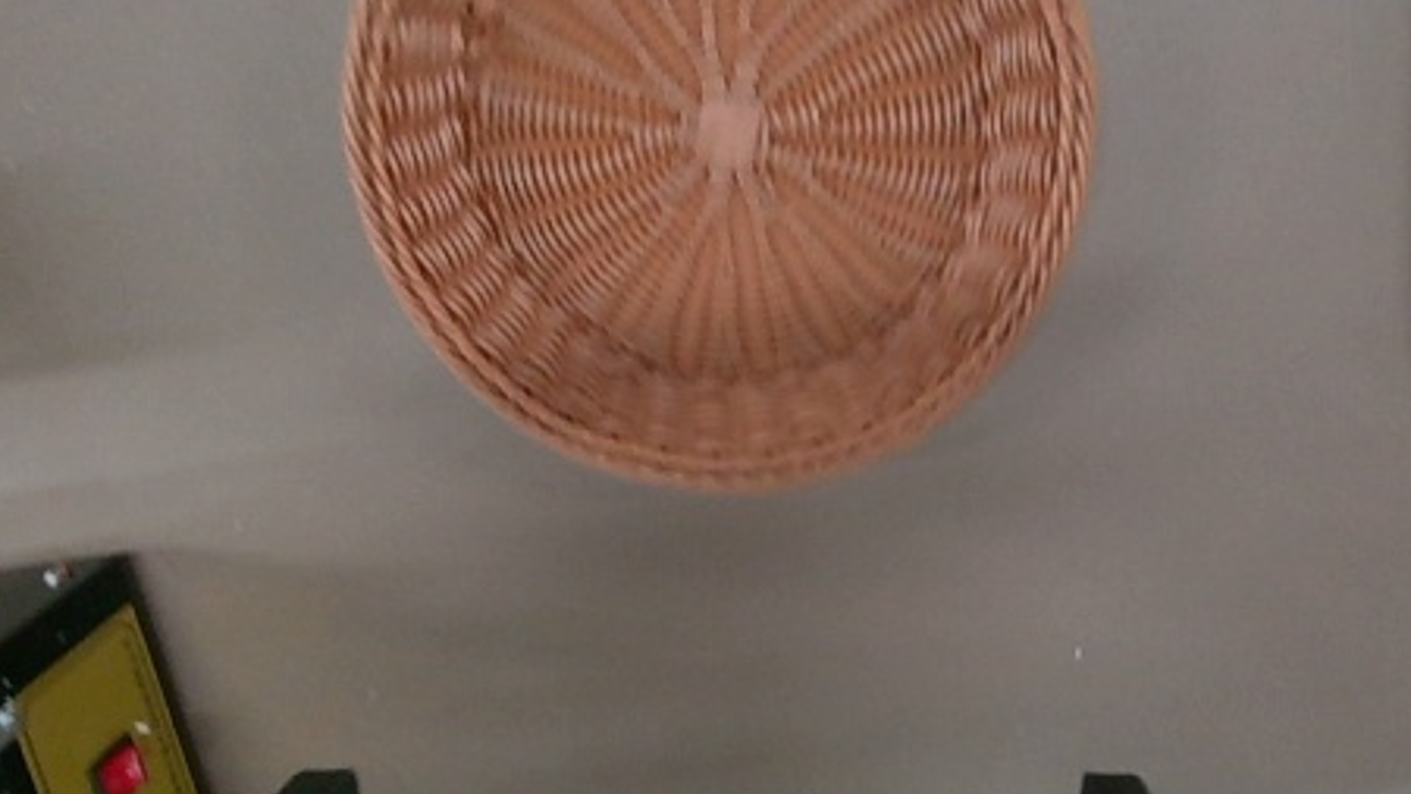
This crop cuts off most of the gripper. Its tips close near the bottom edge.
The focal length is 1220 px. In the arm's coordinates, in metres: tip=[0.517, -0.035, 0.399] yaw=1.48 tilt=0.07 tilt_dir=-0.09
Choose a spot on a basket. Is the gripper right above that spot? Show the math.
Basket: pixel (722, 105)
Going straight down, the gripper lands at: (787, 313)
Gap right in the image ≈ -0.025 m
Gap up in the image ≈ 0.089 m
Image right, in the arm's axes = (cos(yaw), sin(yaw)) = (cos(1.48), sin(1.48)) = (0.091, 0.996)
Image up, in the arm's axes = (-sin(yaw), cos(yaw)) = (-0.996, 0.091)
Move = gap right × image right + gap up × image up = -0.025 × (0.091, 0.996) + 0.089 × (-0.996, 0.091) = (-0.091, -0.017) m
Target = tip + move = (0.517, -0.035) + (-0.091, -0.017) = (0.426, -0.052) m
Distance to move = √((-0.091)² + (-0.017)²) = 0.093 m
Lined up (within 0.02 m)? 0.093 ≥ 0.02, so no
